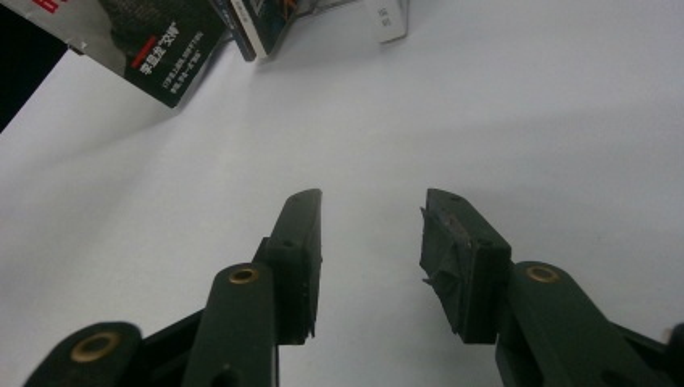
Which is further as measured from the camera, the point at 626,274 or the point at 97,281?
the point at 97,281

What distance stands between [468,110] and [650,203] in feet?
0.247

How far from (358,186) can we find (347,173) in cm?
1.1

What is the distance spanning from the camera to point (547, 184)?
0.127 metres

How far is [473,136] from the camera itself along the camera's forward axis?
15.1cm

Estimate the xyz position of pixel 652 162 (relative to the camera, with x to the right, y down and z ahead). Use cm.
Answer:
(10.3, -1.1, 11.5)

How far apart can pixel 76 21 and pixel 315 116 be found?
0.181 m

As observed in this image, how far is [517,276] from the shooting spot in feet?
0.221

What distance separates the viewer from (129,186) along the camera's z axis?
0.853 feet

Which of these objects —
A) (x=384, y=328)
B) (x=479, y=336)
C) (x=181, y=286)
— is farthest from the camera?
(x=181, y=286)

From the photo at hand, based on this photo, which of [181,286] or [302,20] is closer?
[181,286]

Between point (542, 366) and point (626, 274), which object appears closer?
point (542, 366)

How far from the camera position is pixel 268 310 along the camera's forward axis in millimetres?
61

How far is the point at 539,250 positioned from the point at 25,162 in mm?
511

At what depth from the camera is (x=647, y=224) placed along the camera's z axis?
0.353 ft

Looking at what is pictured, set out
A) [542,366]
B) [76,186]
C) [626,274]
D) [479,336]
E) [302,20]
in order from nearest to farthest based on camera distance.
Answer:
[542,366] → [479,336] → [626,274] → [302,20] → [76,186]

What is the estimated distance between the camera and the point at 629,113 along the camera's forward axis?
0.126 meters

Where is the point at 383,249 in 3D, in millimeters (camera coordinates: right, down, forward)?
(17, 22, 143)

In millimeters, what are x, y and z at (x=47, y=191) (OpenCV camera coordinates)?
(-275, -3, 325)

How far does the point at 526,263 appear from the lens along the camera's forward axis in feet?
0.235

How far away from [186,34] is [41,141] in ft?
0.879

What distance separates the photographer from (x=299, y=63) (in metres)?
0.240

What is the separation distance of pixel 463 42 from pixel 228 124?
0.515 feet
